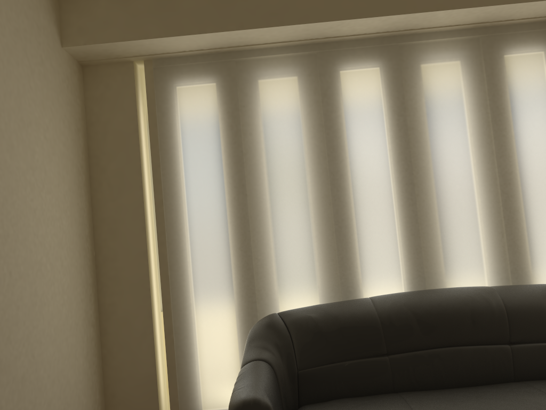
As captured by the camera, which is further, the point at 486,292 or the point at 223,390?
the point at 223,390

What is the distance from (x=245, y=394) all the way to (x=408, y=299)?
115 centimetres

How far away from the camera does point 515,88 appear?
3128mm

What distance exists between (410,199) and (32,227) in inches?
87.6

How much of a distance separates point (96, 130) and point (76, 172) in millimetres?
370

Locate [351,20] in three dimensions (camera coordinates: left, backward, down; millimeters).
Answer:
(-479, -2899, -1129)

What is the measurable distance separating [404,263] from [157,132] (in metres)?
1.84

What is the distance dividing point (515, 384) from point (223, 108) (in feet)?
7.67

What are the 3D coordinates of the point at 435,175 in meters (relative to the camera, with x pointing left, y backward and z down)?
(-1.07, -3.10, -0.19)

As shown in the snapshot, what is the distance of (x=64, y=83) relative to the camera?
2.89 metres

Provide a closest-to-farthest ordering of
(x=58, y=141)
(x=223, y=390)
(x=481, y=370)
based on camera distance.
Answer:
(x=481, y=370) → (x=58, y=141) → (x=223, y=390)

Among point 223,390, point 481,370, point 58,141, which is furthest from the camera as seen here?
point 223,390

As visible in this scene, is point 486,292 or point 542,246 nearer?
point 486,292

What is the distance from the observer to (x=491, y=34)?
3154 mm

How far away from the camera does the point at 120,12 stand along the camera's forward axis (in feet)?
9.55

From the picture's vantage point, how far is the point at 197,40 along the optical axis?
9.77ft

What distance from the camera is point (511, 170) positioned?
309 centimetres

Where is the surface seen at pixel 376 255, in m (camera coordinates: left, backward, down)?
(-0.67, -3.07, 0.33)

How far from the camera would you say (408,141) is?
3115 mm

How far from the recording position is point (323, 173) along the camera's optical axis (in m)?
3.11

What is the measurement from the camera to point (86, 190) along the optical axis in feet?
10.1

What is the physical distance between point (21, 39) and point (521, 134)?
3.03 m

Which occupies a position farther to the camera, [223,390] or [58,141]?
[223,390]
